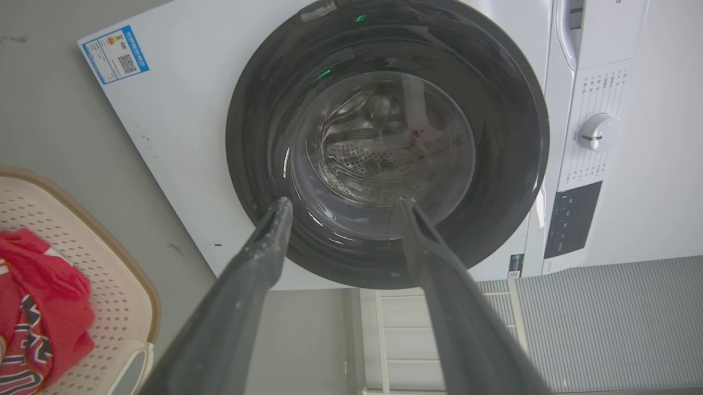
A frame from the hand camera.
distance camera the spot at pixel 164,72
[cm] Roughly 43.5 cm.
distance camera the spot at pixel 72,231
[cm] Roughly 31.8 cm.
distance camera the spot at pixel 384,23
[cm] Roughly 33.6 cm.
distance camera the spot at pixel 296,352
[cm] Roughly 104.9 cm.
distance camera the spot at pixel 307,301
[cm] Roughly 119.8 cm.
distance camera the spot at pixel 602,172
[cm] Roughly 45.2 cm.
